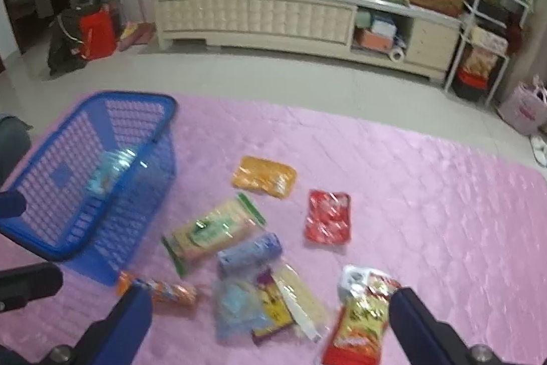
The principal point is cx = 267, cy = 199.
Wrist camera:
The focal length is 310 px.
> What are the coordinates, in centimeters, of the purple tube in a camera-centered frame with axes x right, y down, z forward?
(-2.2, 6.0, 36.0)
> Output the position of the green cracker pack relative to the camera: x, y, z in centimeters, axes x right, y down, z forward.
(-7.1, 3.6, 38.3)
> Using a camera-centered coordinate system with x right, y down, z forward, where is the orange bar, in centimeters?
(-12.1, 10.0, 32.3)
